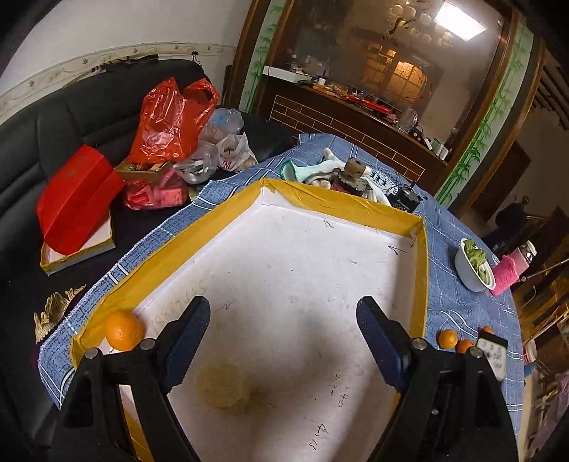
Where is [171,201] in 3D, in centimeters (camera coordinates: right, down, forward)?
(-37.7, -12.8, 65.9)

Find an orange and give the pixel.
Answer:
(123,331)

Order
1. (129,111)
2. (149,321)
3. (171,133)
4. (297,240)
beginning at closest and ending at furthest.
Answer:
(149,321), (297,240), (171,133), (129,111)

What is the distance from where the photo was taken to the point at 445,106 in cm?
84.5

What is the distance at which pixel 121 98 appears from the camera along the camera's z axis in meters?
0.61

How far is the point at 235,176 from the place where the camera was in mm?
360

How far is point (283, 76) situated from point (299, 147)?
0.84m

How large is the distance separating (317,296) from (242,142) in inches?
34.02

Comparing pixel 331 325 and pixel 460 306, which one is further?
pixel 460 306

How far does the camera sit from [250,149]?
948mm

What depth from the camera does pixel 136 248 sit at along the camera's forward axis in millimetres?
199

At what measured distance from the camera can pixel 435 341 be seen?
24.4cm

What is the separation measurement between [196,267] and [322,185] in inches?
10.46

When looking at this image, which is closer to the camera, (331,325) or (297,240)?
(331,325)

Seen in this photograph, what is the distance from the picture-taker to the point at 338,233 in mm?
259

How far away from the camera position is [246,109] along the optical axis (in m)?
1.41

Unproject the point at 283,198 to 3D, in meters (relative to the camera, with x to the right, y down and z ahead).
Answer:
(0.000, -0.055, 0.293)

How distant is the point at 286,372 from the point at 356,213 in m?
0.20
